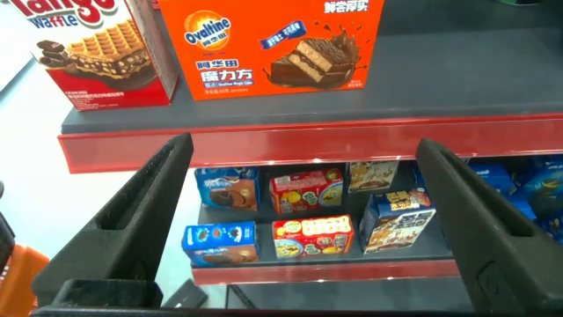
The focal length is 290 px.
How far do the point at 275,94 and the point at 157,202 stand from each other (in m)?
0.198

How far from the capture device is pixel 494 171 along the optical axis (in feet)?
1.843

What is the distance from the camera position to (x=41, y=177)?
1.349 meters

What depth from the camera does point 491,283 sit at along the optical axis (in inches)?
3.18

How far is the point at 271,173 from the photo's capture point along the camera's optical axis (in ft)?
1.996

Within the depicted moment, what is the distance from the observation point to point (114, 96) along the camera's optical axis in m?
0.264

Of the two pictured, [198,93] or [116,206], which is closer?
[116,206]

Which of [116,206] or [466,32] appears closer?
[116,206]

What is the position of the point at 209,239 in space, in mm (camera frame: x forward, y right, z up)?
(523, -132, -138)

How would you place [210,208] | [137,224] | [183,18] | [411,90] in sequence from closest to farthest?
[137,224], [183,18], [411,90], [210,208]

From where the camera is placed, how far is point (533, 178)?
59.2 cm

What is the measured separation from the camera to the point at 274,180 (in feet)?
1.893

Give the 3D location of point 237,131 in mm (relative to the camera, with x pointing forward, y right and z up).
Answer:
(255, -40, 26)

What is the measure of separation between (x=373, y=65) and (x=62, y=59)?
283 millimetres

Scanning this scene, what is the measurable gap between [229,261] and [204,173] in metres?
0.176

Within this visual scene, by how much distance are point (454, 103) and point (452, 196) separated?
0.205 meters

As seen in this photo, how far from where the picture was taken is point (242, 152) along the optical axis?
26.4cm

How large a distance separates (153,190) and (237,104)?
18.6cm

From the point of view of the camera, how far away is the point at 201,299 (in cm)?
96.6

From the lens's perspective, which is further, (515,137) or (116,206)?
(515,137)

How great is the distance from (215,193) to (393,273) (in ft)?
1.306

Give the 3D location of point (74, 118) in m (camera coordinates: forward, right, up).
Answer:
(0.270, -0.196, 0.041)

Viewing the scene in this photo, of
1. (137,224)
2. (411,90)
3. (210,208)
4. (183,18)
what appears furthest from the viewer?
(210,208)
